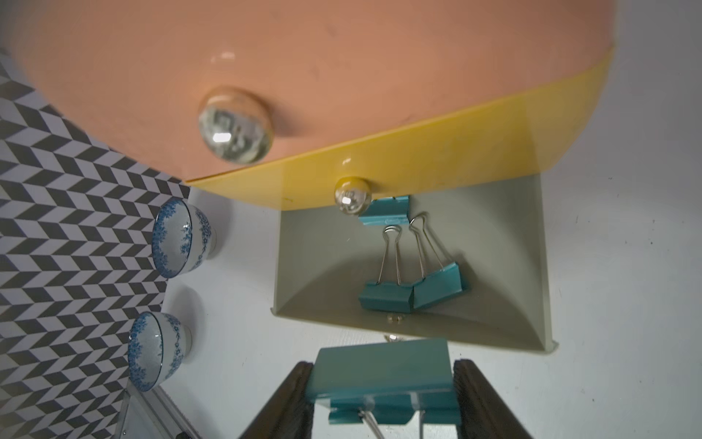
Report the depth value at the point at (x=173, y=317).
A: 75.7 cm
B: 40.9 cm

B

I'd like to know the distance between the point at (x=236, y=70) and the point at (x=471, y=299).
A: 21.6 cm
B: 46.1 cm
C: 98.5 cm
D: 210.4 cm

A

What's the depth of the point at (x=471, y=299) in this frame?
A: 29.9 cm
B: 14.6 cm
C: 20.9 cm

C

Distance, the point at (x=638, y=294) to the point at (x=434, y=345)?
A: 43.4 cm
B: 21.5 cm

B

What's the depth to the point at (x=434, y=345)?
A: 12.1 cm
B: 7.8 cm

B

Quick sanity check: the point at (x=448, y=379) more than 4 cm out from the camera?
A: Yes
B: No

A

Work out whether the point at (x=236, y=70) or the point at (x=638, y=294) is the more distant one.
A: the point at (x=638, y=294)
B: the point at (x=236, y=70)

A

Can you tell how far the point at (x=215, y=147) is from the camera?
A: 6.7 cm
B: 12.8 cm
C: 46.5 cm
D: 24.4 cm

A

